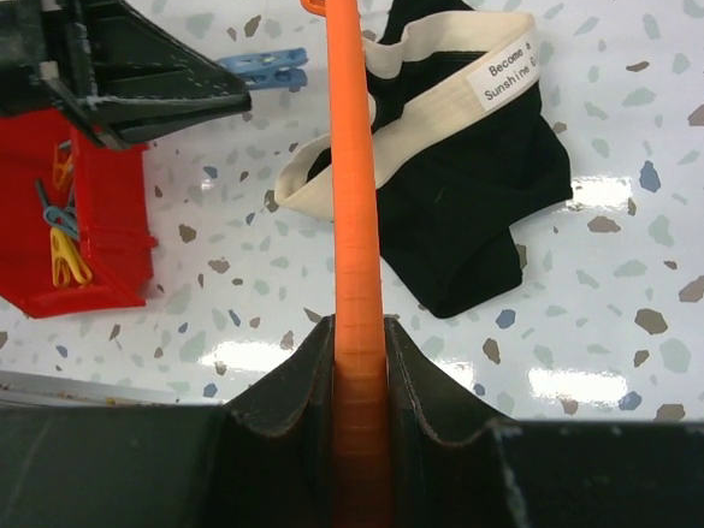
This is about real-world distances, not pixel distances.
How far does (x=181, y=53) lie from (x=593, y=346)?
0.329m

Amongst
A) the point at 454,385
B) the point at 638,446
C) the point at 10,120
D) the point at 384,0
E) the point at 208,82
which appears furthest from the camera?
the point at 10,120

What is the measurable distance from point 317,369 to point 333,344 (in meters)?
0.017

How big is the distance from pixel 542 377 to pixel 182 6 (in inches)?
17.26

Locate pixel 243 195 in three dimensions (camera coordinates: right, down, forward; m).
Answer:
(-0.093, -0.059, 0.410)

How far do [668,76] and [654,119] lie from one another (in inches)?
1.21

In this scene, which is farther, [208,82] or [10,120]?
[10,120]

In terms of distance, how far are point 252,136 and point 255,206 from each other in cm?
6.0

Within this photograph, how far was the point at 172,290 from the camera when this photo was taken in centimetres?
42.9

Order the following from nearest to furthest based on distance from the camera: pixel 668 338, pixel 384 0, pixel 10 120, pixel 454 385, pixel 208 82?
pixel 454 385 < pixel 208 82 < pixel 668 338 < pixel 384 0 < pixel 10 120

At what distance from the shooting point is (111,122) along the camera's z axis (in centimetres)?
26.4

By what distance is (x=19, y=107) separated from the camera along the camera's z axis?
26.9cm

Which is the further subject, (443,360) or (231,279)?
(231,279)

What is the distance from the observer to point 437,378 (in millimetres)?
97

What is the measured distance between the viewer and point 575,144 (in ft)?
1.099

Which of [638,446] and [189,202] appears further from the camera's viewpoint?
[189,202]

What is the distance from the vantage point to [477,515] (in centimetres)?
3.0

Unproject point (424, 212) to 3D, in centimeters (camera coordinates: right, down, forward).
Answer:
(5.3, -3.8, 34.7)

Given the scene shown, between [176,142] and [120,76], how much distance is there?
0.168m

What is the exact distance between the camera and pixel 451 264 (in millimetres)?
338

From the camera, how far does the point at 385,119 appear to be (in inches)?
13.36

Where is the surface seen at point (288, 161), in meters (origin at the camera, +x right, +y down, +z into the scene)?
(-0.053, -0.085, 0.399)

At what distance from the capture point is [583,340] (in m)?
0.331
